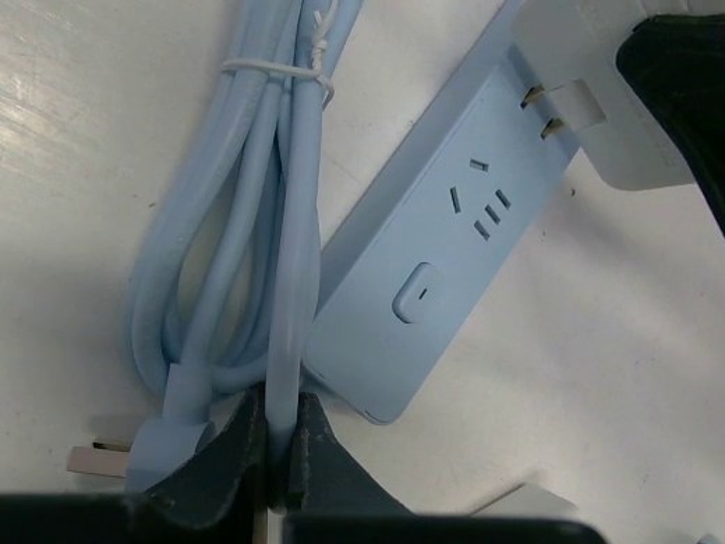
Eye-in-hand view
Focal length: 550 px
The blue power strip at (x=438, y=223) has a depth from the camera of 6.3 inches.
The side-to-side move that centers the gripper on the white plug at (x=570, y=41) is 2.8 inches to the right.
Compared with the fingertips, the blue power strip at (x=438, y=223) sits off to the side by 1.7 inches to the right.
In the pointing direction, the distance still to close between the jaws and the white plug at (x=570, y=41) is 2.5 inches.
